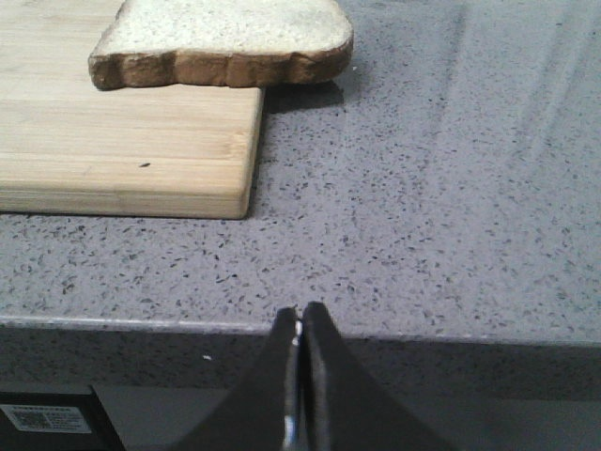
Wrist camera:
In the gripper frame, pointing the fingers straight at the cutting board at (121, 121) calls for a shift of 8.5 centimeters to the left and 3.6 centimeters up.
